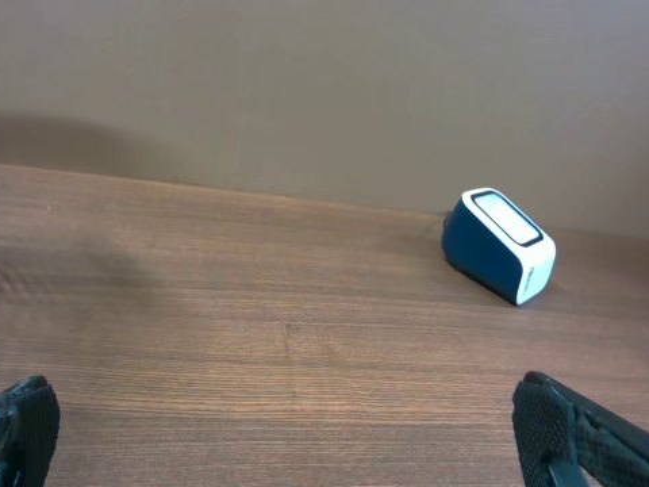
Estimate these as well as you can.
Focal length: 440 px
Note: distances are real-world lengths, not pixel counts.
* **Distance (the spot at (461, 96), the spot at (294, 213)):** 27.5 cm
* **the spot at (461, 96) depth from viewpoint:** 60.9 cm
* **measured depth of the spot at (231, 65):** 53.3 cm
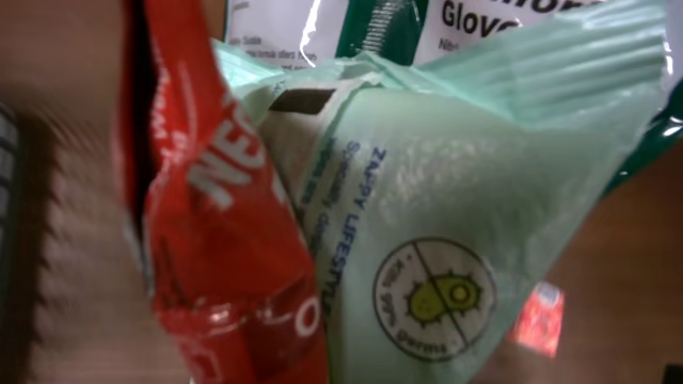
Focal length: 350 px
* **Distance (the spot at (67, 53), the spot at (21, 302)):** 30.6 cm
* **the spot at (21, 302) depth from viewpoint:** 35.8 cm
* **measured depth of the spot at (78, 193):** 40.1 cm
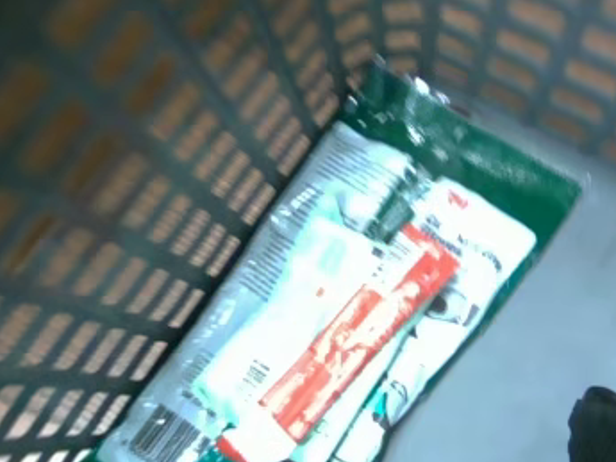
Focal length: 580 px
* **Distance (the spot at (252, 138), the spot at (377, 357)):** 12.7 cm
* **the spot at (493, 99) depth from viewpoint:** 33.0 cm
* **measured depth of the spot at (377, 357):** 29.5 cm
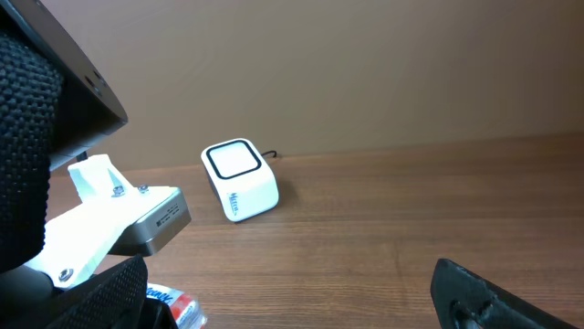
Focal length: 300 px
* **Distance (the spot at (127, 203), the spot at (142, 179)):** 52.1 cm
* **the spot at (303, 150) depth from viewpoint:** 63.9 cm
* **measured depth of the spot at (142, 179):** 63.8 cm
